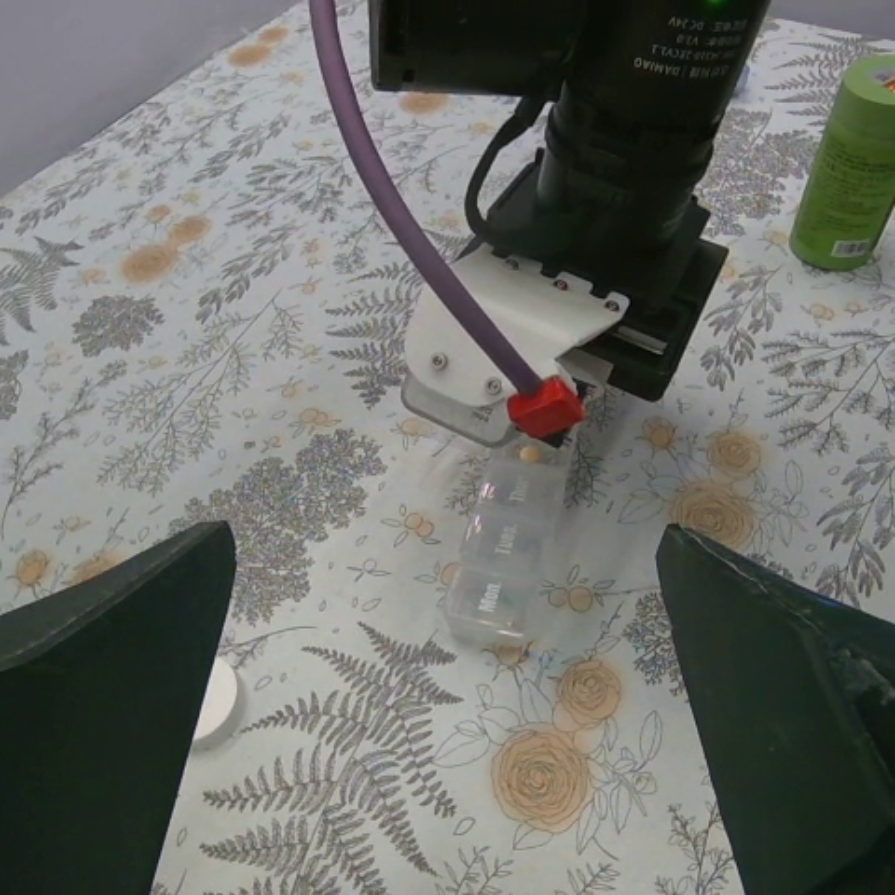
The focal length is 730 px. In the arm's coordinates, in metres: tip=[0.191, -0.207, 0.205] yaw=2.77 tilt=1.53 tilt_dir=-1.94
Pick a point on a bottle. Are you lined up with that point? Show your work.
Bottle: at (888, 97)
Going straight down, the gripper lands at: (490, 775)
Offset right in the picture ≈ 0.212 m
Offset up in the picture ≈ 0.288 m
Picture right, in the arm's axes = (cos(yaw), sin(yaw)) = (cos(2.77), sin(2.77)) = (-0.932, 0.363)
Picture up, in the arm's axes = (-sin(yaw), cos(yaw)) = (-0.363, -0.932)
Move = offset right × picture right + offset up × picture up = 0.212 × (-0.932, 0.363) + 0.288 × (-0.363, -0.932) = (-0.302, -0.191) m
Goal = tip + move = (0.191, -0.207) + (-0.302, -0.191) = (-0.111, -0.398) m
Distance to move = √((-0.302)² + (-0.191)²) = 0.357 m
Lined up (within 0.02 m)? 0.357 ≥ 0.02, so no
